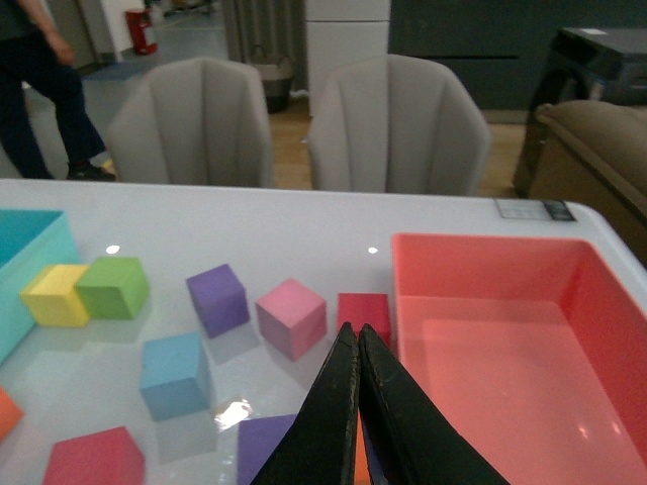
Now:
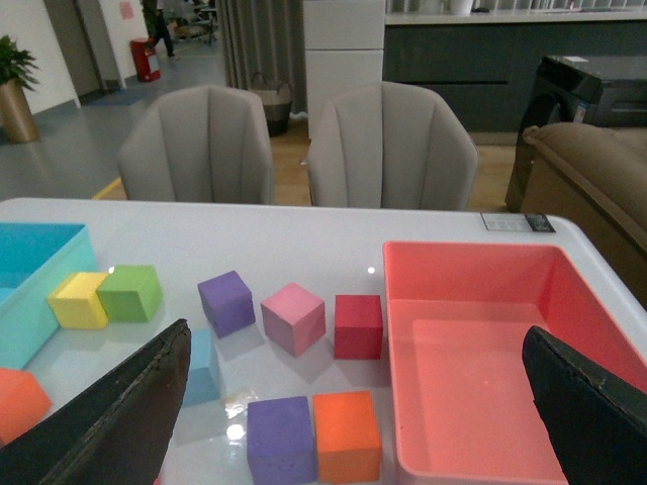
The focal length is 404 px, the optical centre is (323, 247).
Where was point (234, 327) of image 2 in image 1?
[226, 327]
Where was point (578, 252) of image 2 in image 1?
[601, 242]
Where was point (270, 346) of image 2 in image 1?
[266, 347]
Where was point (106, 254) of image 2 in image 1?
[88, 243]
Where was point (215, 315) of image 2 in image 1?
[205, 315]
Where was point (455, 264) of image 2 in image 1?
[470, 258]
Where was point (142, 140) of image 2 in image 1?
[131, 118]
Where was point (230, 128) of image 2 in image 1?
[226, 105]
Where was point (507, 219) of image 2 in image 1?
[524, 206]
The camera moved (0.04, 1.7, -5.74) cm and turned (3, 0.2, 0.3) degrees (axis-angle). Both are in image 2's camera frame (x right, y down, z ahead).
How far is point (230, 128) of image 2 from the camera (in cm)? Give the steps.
Match in image 1: (226, 105)
Lens distortion: small
Without the rotation = (226, 105) rotated by (-3, -0.2, -0.3) degrees = (225, 129)
Disparity in x = 225 - 230 = -5 px, too small to triangulate
Estimated depth ≈ 110.5 cm
